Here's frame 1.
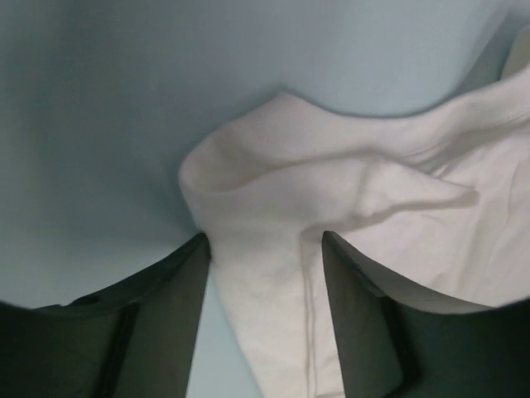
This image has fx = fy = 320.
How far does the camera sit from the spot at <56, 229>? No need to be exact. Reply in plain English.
0.12 meters.
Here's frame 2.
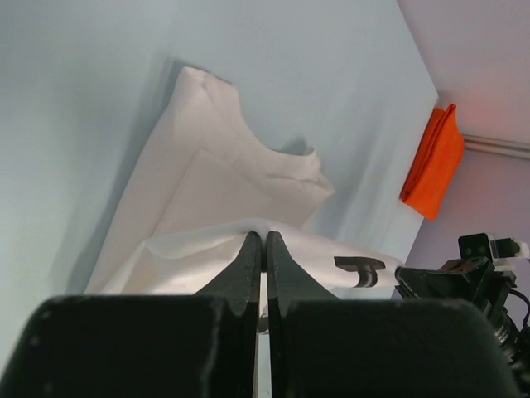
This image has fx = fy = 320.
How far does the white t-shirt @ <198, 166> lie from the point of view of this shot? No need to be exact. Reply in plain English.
Around 0.27 meters.
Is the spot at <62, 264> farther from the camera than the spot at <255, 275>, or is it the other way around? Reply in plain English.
The spot at <62, 264> lies farther out.
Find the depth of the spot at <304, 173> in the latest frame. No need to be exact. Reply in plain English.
About 0.39 meters.
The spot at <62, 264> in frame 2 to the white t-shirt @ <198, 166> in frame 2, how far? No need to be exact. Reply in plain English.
Estimated: 0.12 meters.
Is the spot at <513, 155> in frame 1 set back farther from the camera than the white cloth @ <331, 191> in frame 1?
yes
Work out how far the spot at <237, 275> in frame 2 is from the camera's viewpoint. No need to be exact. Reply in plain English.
Looks like 0.09 meters.
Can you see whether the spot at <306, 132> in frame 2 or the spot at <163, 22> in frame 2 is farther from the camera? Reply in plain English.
It's the spot at <306, 132> in frame 2.
